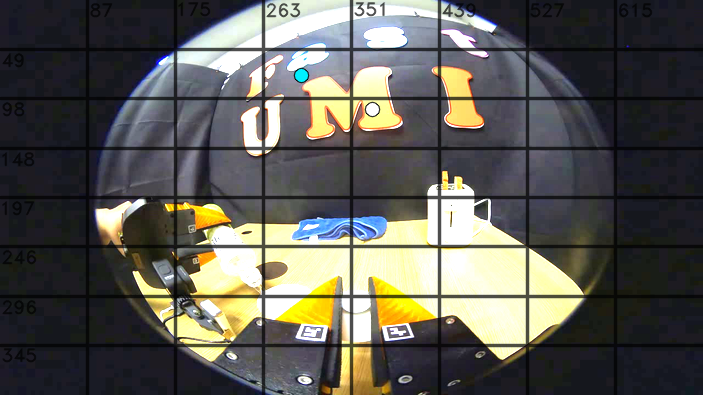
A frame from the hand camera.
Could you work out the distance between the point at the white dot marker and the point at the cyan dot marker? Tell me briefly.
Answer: About 42.7 centimetres.
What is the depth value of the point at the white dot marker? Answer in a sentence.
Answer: It's roughly 54.0 centimetres from the lens.
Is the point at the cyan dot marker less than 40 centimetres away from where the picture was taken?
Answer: No
